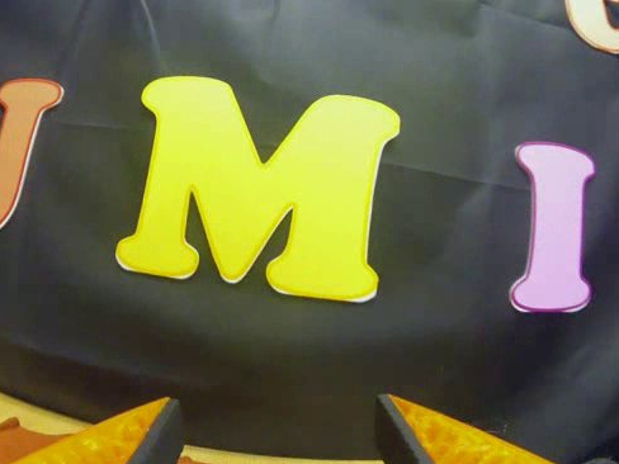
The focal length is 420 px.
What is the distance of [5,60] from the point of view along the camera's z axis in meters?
0.494

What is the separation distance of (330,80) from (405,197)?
207 millimetres

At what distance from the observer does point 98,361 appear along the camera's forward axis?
51.4cm

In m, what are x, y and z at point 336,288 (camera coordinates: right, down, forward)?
(0.035, 0.080, 0.506)

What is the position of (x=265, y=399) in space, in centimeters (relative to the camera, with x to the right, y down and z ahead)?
(-5.8, 26.6, 52.1)

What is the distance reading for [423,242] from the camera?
507 mm

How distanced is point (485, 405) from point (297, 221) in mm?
416

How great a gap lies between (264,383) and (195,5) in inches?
24.93

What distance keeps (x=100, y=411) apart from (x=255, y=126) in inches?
21.98

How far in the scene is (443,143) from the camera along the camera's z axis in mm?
530

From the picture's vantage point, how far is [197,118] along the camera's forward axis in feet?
1.665

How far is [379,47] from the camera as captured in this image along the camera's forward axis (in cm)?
53.1

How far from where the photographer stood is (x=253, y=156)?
508 millimetres

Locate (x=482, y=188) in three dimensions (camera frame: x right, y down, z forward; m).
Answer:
(0.241, -0.067, 0.527)

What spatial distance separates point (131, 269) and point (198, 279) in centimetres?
9.6

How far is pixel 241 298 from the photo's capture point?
50.7cm

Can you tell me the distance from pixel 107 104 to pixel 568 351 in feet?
2.643

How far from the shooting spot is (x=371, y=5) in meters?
0.534
